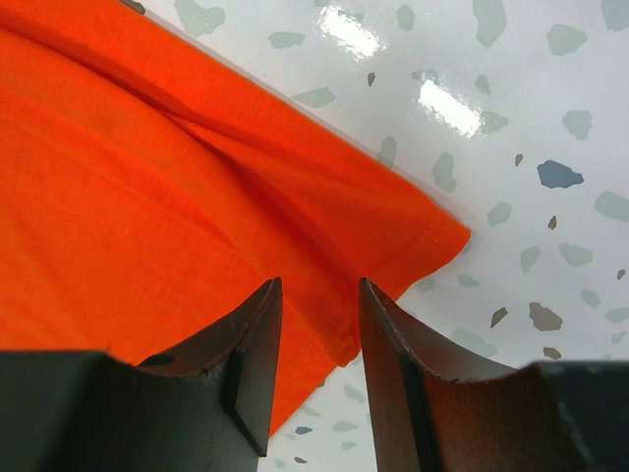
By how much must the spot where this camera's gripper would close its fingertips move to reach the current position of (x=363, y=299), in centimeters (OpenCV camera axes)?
(1.6, 0.2, -1.4)

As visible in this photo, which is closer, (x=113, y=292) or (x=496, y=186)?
(x=496, y=186)

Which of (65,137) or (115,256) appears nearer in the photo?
(65,137)

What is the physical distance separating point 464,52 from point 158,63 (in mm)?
130

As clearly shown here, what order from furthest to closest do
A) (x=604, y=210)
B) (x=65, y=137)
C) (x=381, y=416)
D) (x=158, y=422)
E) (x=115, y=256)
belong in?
(x=115, y=256)
(x=65, y=137)
(x=604, y=210)
(x=381, y=416)
(x=158, y=422)

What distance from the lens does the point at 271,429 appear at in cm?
24.5

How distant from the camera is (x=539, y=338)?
0.650 feet

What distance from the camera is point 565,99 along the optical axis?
15.6 cm

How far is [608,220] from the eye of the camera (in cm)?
17.1

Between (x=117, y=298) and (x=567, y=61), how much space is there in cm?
25.2

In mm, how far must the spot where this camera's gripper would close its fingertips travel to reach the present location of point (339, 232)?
44

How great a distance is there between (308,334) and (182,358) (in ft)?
0.47

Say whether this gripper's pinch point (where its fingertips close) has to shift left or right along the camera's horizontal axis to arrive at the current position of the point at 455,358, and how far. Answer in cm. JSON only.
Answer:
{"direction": "right", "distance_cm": 2.7}

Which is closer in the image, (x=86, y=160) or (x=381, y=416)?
(x=381, y=416)

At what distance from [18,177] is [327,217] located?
0.17 m

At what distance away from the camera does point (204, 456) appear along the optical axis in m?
0.06

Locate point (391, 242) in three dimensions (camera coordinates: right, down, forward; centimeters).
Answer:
(3.2, 0.0, 18.1)

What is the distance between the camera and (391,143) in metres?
0.17

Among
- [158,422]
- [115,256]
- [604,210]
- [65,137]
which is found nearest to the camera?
[158,422]

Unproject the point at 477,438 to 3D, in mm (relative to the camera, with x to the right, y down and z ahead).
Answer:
(18, 23, 45)

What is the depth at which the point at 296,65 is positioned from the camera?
6.52 inches

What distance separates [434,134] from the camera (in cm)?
16.8

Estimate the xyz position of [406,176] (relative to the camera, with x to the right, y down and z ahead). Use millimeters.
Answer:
(38, -30, 177)

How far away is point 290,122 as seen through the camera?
0.563ft

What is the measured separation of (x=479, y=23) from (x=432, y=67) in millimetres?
23

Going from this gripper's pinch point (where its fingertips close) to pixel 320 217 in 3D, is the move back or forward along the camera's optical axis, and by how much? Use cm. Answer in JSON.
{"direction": "forward", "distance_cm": 3.6}

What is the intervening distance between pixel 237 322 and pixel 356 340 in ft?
0.39
